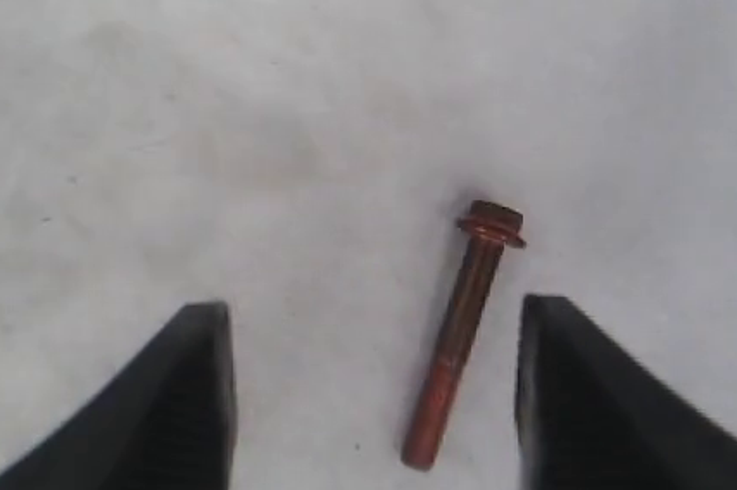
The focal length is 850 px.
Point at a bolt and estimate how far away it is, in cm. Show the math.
Position in the image: (463, 332)
Edge pixels: (400, 449), (502, 206)
Span in the image = √((502 - 400)² + (449 - 206)²) = 264 px
Real span ≈ 7.5 cm
Depth = focal length × real span / span in the image = 850 × 7.5 / 264 = 24.1 cm
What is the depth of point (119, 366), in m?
0.223
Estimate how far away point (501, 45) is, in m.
0.276
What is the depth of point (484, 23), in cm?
27.7
